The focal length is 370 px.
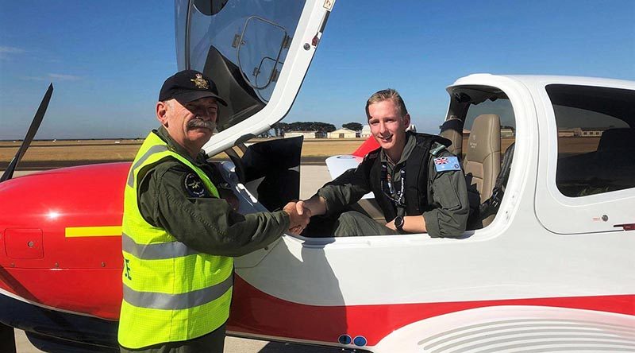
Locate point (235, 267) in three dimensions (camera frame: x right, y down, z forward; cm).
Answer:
(-35, 39, 158)

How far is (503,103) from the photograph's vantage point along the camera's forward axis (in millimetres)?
2246

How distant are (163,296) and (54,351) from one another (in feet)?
3.44

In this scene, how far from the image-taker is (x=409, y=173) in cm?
177

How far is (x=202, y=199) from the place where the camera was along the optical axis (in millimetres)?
1193

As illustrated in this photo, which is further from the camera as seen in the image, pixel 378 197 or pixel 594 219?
pixel 378 197

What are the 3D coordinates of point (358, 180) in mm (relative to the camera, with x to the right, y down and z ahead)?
(237, 25, 2117)

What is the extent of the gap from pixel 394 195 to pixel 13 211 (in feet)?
5.98

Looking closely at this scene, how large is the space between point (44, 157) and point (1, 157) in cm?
235

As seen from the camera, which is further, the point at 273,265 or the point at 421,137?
the point at 421,137

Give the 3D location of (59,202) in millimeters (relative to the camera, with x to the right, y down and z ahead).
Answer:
(-1187, 119, 1685)

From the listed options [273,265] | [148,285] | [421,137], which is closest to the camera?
[148,285]

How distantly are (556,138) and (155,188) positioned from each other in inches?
63.6

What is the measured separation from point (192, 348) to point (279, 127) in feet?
3.34

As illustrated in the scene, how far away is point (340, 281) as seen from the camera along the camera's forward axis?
5.03ft

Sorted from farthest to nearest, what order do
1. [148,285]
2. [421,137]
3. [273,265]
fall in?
[421,137] > [273,265] > [148,285]

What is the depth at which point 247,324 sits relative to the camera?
1667 millimetres

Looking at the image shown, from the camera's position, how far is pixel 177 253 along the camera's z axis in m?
1.23

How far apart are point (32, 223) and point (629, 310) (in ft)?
8.94

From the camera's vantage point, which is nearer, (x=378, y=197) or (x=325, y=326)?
(x=325, y=326)

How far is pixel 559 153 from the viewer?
5.29 ft

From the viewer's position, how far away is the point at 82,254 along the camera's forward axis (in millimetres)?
1616

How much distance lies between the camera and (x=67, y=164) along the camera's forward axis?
57.0 feet
